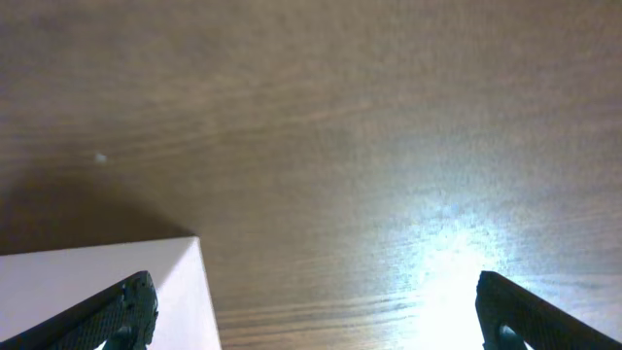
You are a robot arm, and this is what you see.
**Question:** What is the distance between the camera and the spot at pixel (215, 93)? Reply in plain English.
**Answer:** Looking through the camera, the spot at pixel (215, 93) is about 216 mm away.

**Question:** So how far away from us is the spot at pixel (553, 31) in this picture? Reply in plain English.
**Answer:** The spot at pixel (553, 31) sits 210 mm from the camera.

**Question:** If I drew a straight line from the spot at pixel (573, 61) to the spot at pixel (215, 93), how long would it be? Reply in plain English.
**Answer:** The spot at pixel (573, 61) and the spot at pixel (215, 93) sit about 248 mm from each other.

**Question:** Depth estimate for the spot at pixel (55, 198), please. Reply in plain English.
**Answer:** From where the picture was taken, the spot at pixel (55, 198) is about 232 mm away.

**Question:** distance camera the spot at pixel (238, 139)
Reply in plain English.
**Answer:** In camera coordinates, the spot at pixel (238, 139) has a depth of 224 mm.

